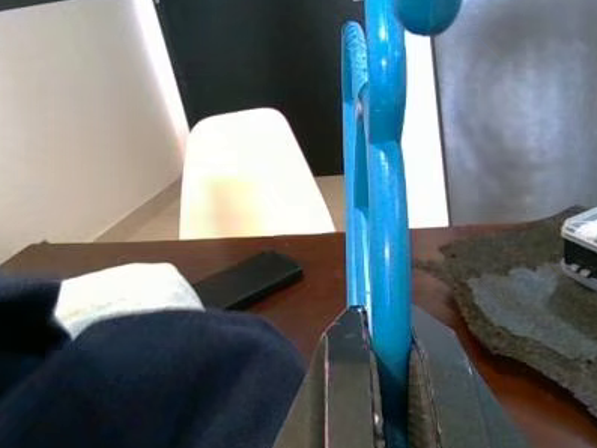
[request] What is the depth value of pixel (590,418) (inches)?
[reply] Around 14.3 inches
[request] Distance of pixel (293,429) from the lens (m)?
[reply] Around 0.076 meters
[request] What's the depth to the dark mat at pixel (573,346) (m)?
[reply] Around 0.407 meters
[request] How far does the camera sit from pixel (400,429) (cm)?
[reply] Around 8.6 centimeters
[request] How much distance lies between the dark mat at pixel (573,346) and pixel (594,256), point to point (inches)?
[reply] Around 3.1 inches
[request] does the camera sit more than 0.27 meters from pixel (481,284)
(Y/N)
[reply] Y
